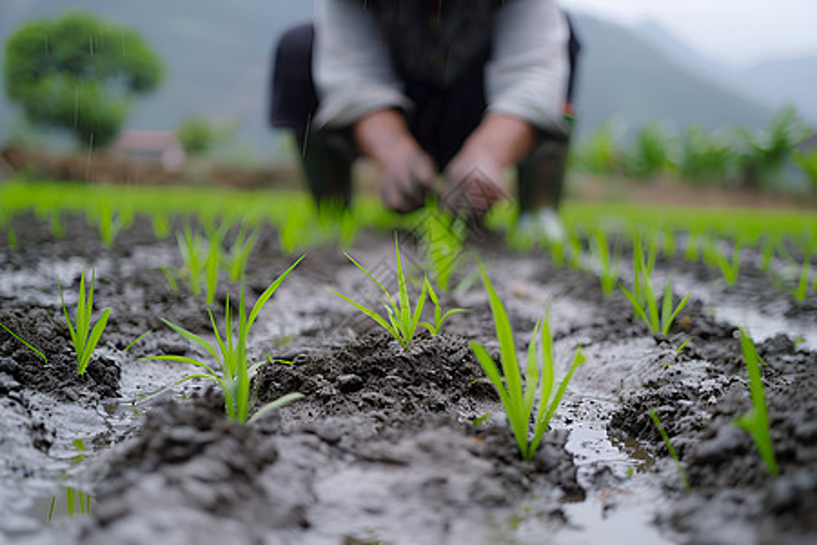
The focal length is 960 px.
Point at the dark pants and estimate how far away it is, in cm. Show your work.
Location: (425, 126)
Endpoints: (273, 104), (563, 151)
Size in the image = sqrt((563 - 273)^2 + (151 - 104)^2) = 294 px
Real size: about 53.7 cm
Depth = focal length * real size / size in the image = 960 * 53.7 / 294 = 175.3 cm
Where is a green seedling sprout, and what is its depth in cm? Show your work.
Location: (532, 380)
Endpoints: (483, 267), (532, 456)
Size in the image = sqrt((532 - 483)^2 + (456 - 267)^2) = 195 px
Real size: about 16.3 cm
Depth = focal length * real size / size in the image = 960 * 16.3 / 195 = 80.2 cm
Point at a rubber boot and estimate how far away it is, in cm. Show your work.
Location: (327, 169)
Endpoints: (316, 135), (338, 208)
Size in the image = sqrt((338 - 316)^2 + (208 - 135)^2) = 76 px
Real size: about 14.8 cm
Depth = focal length * real size / size in the image = 960 * 14.8 / 76 = 186.9 cm
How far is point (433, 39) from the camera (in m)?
1.511
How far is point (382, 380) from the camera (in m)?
0.891
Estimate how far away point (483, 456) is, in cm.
78.7
